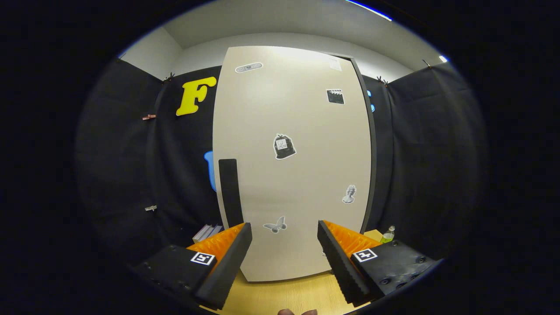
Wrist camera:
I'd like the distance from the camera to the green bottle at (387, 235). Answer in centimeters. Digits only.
44.3
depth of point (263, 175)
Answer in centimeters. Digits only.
27.7
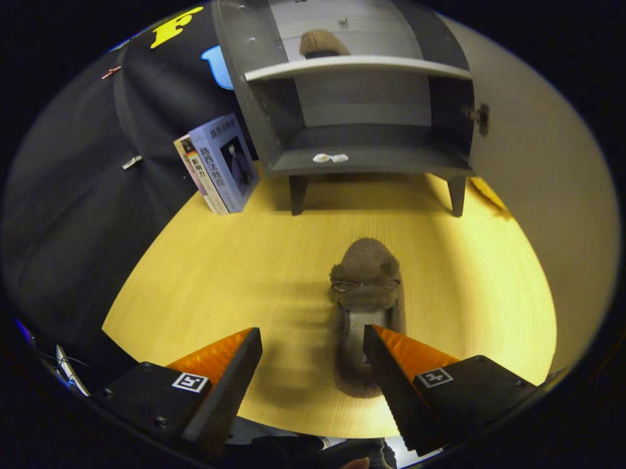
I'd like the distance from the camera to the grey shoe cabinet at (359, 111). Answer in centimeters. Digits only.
46.9
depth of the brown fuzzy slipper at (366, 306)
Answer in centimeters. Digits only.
22.6
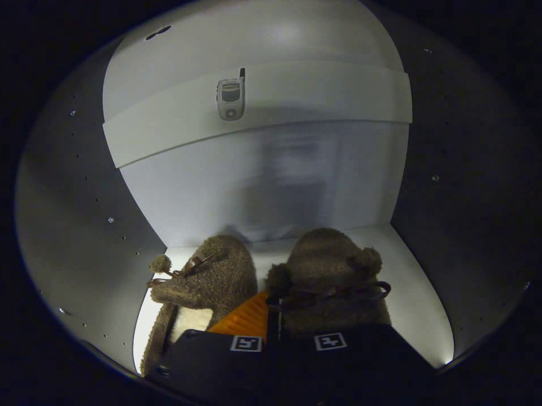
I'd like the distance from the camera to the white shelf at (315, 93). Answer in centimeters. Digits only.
13.5
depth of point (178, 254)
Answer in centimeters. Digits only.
24.7
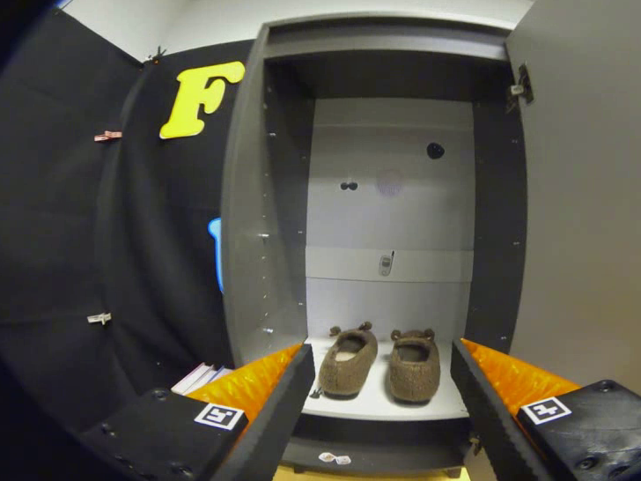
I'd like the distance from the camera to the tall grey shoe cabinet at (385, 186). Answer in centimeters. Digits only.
57.6
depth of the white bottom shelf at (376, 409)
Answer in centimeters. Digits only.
33.3
